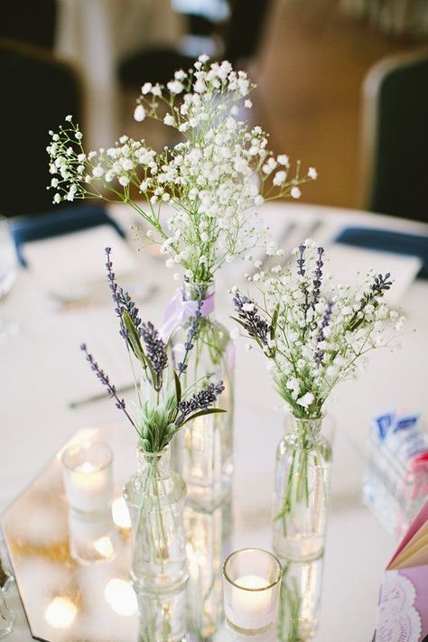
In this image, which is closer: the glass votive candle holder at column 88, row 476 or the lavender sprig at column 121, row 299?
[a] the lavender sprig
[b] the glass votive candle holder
a
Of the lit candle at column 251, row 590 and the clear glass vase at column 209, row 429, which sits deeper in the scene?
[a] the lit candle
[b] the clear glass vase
b
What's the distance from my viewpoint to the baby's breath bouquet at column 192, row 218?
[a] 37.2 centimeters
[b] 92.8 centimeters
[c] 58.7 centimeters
b
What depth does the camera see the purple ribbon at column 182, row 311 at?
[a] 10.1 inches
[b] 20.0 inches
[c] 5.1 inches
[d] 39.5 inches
d
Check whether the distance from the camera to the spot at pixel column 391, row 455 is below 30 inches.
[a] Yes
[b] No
b
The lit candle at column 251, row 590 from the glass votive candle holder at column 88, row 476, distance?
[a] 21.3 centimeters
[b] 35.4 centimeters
a
